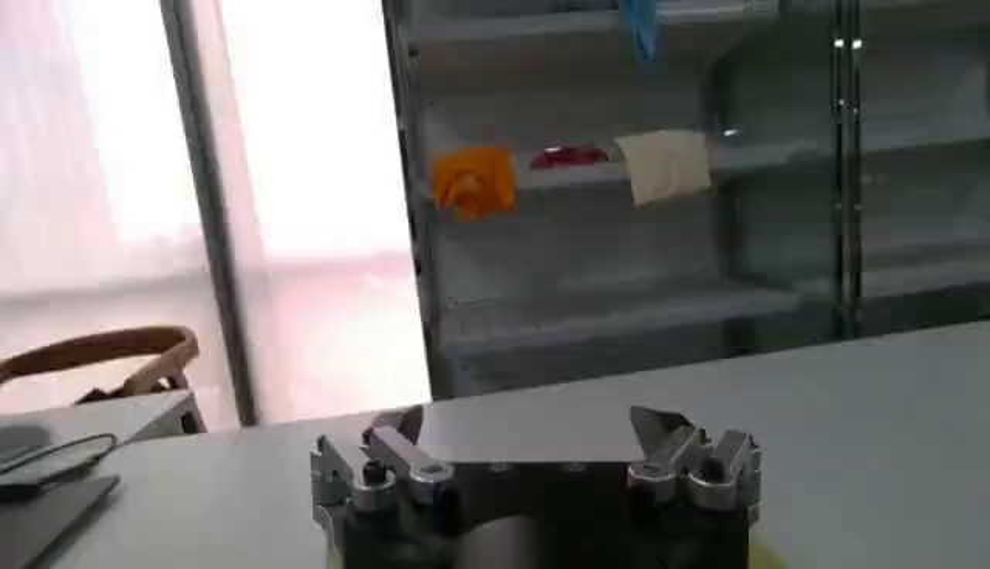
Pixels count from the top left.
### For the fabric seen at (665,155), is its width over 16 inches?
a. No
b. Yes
a

